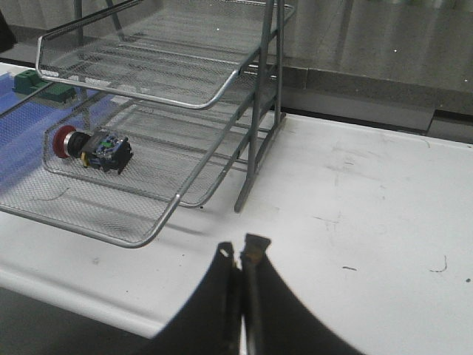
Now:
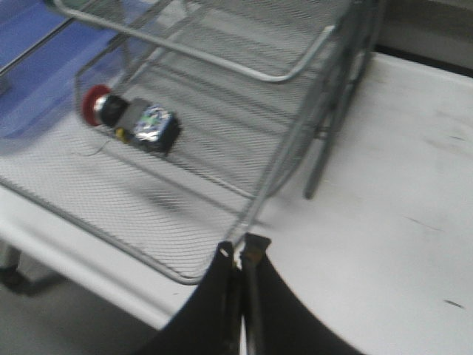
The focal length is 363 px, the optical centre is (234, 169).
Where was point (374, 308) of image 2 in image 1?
[292, 281]
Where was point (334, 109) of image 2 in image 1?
[248, 141]
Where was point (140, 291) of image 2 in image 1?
[97, 291]
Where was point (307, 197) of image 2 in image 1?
[236, 211]
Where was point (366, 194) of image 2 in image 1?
[283, 205]
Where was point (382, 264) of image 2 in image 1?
[297, 251]
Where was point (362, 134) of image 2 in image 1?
[278, 166]
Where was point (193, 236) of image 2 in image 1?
[142, 248]
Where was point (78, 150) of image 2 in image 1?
[41, 196]
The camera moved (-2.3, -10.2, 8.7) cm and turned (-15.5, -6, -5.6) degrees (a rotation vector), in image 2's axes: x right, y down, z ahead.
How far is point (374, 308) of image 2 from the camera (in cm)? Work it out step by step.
Match in image 1: (292, 281)
Lens distortion: small
Without the rotation = (292, 281) rotated by (15.5, 6, 5.6) degrees = (322, 187)
Parallax in y = 187 − 308 = -121 px
Pixels from centre = 187 − 169 = 18 px
Depth = (focal length × move down − pixels from centre × move ahead) / parallax = (363 × (-10.2) − 18 × 8.7) / (-121) = (-3702.6 − 156.6) / (-121) = -3859.2 / (-121) = 31.9 cm
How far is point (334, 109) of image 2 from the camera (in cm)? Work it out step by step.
Match in image 1: (248, 141)
Lens distortion: small
Without the rotation = (248, 141) rotated by (15.5, 6, 5.6) degrees = (296, 40)
Parallax in y = 40 − 109 = -69 px
Pixels from centre = 40 − 169 = -129 px
Depth = (focal length × move down − pixels from centre × move ahead) / parallax = (363 × (-10.2) − (-129) × 8.7) / (-69) = (-3702.6 − (-1122.3)) / (-69) = -2580.3 / (-69) = 37.4 cm
